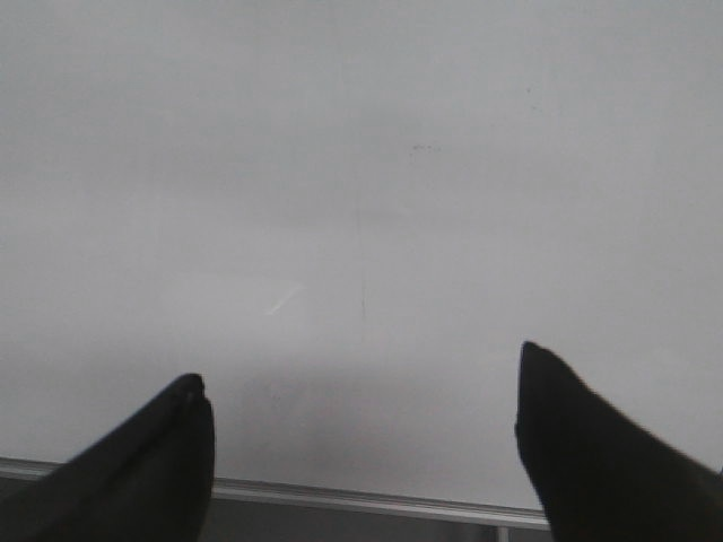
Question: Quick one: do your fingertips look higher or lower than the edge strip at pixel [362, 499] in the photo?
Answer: Higher

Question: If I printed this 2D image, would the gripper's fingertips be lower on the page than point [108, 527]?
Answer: No

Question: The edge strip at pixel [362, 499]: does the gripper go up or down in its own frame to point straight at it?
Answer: down

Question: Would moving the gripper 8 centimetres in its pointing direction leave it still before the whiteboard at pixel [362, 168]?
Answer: Yes

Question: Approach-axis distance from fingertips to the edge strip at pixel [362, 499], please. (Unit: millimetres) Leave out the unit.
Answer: 207

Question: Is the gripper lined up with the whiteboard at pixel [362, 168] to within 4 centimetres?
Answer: Yes

